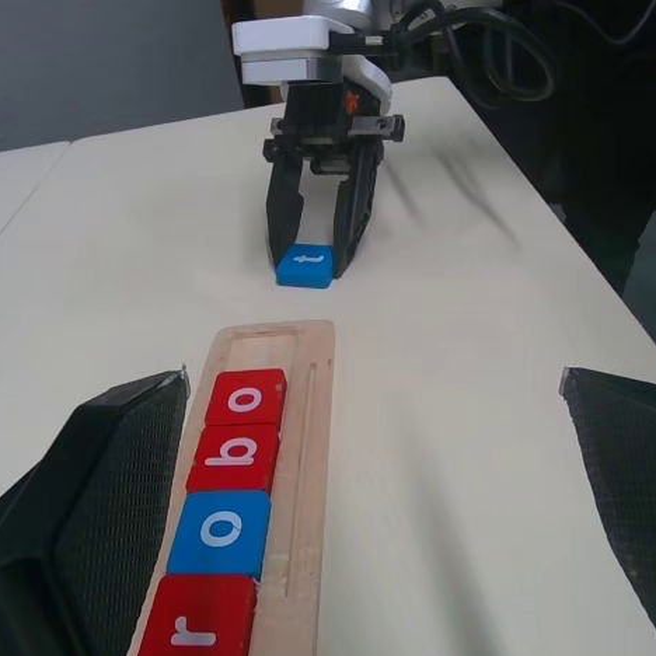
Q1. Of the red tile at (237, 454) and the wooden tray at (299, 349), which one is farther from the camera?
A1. the wooden tray

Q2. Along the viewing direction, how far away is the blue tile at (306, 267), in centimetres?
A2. 33.7 centimetres

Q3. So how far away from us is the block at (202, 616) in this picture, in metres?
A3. 0.178 metres

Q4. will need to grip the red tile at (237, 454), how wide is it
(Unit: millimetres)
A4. 34 millimetres

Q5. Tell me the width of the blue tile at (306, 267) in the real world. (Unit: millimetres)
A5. 34 millimetres

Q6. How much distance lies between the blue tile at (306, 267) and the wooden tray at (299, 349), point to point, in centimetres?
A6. 6.9 centimetres

